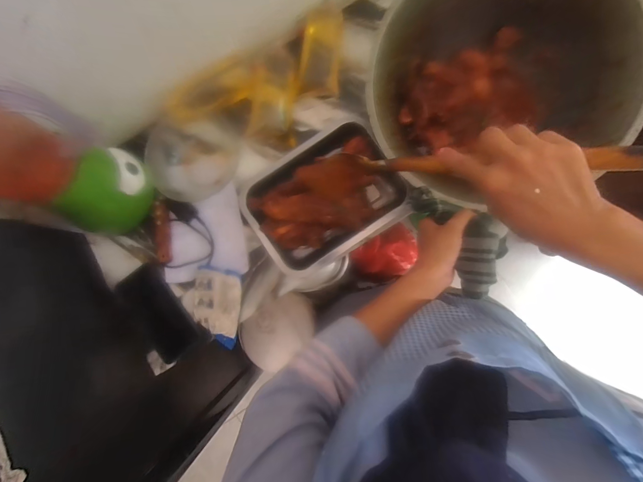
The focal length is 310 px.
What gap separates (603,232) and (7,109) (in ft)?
1.90

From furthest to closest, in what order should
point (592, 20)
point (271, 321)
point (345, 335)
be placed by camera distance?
point (271, 321) → point (592, 20) → point (345, 335)

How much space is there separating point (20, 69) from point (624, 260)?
0.65 meters

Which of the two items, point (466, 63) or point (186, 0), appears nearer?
point (186, 0)

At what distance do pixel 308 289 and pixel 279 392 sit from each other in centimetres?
72.2

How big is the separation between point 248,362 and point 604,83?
1022 millimetres

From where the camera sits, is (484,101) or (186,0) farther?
(484,101)

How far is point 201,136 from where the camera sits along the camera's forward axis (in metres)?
0.55

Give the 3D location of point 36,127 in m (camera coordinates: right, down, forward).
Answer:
(-0.335, -0.133, 0.367)

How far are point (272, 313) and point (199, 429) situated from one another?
14.75 inches

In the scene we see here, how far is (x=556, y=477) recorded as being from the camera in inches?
7.07

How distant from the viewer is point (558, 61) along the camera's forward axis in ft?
1.51

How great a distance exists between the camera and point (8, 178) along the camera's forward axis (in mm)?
384

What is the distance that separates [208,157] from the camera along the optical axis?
22.94 inches

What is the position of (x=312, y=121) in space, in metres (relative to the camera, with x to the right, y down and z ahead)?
(-0.016, -0.215, 0.562)

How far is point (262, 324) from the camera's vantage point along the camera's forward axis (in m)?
1.00

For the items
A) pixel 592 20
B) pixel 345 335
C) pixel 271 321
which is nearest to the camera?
pixel 345 335

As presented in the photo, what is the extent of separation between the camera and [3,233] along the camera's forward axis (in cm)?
48.7

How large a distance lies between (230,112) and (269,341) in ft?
2.37

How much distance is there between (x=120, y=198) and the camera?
473 mm

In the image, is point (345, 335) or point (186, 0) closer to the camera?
point (345, 335)

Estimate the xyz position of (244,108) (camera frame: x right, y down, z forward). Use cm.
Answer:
(-13.7, -23.3, 55.2)

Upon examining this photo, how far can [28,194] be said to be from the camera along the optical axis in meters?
0.42
